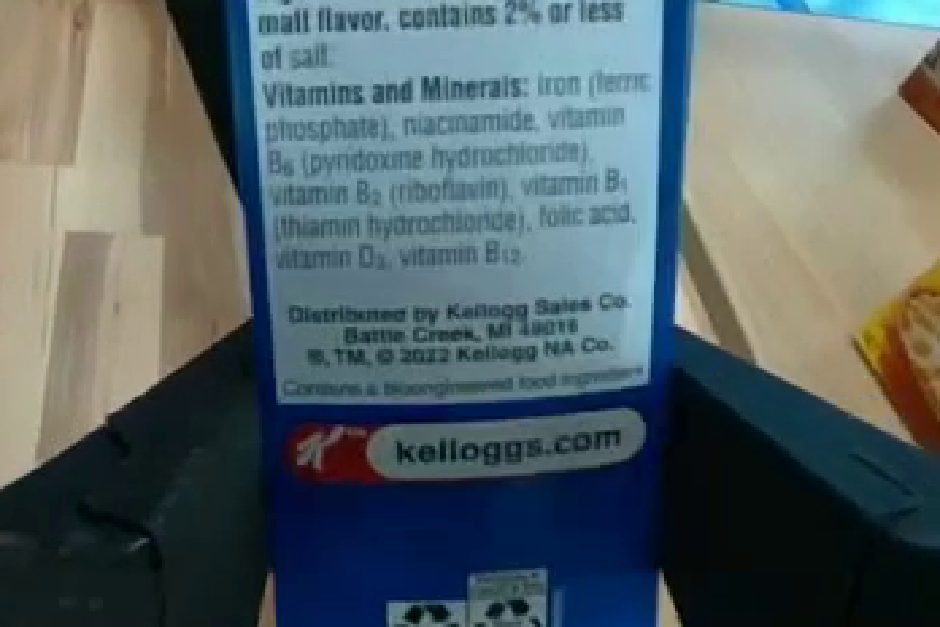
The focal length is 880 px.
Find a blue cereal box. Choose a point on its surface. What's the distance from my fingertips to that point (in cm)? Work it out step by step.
Where the fingertips would meet: pixel (464, 345), depth ≈ 10.9 cm
Blue cereal box: pixel (460, 28), depth ≈ 7.7 cm
Forward = object depth − fingertip depth = 7.7 − 10.9 = -3.2 cm
Right of the fingertips ≈ -0.3 cm
Down from the fingertips ≈ -3.3 cm
Straight-line distance = √(forward² + right² + down²) = √((-3.2)² + (-0.3)² + (-3.3)²) = 4.6 cm
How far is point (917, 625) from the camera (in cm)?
5.3
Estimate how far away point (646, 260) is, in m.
0.08
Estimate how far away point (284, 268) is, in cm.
8.2
